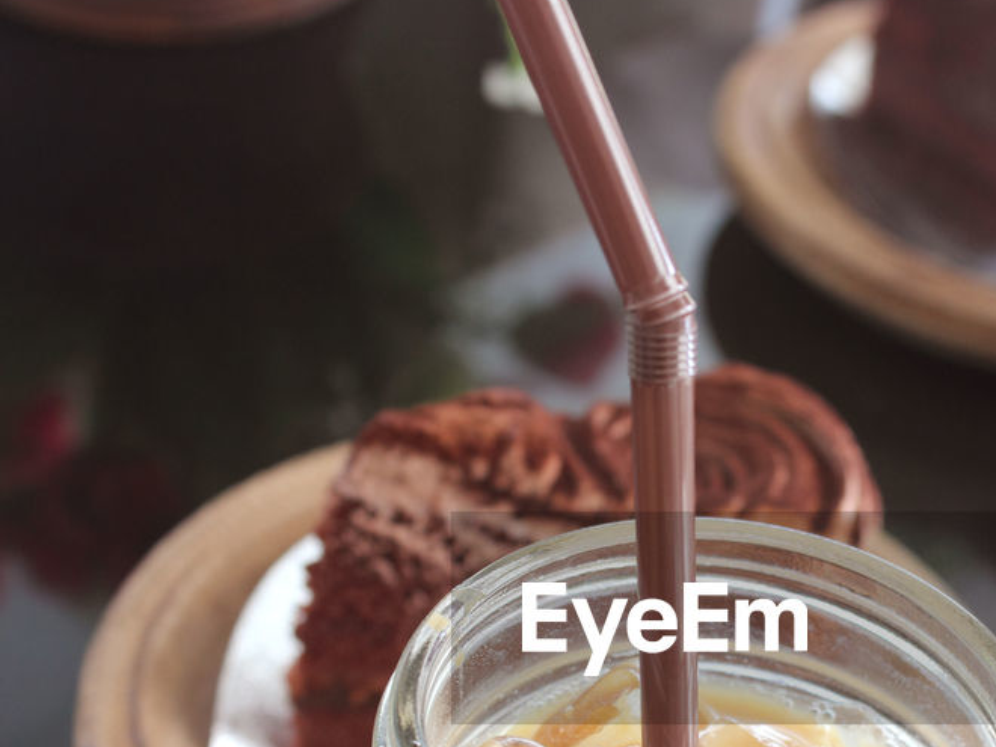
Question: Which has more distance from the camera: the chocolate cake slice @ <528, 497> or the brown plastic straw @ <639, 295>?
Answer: The chocolate cake slice

